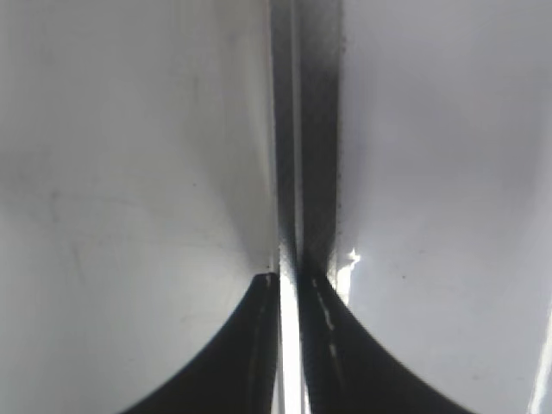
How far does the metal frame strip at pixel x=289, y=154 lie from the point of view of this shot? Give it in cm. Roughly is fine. Looks like 11 cm.
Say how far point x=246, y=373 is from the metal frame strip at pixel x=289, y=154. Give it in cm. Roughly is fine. 6 cm
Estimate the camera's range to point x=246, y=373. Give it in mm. 71 mm, roughly.
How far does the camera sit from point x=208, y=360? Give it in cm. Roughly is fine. Around 8 cm.
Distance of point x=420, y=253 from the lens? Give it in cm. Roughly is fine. About 12 cm from the camera.
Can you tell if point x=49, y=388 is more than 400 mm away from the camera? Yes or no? No.
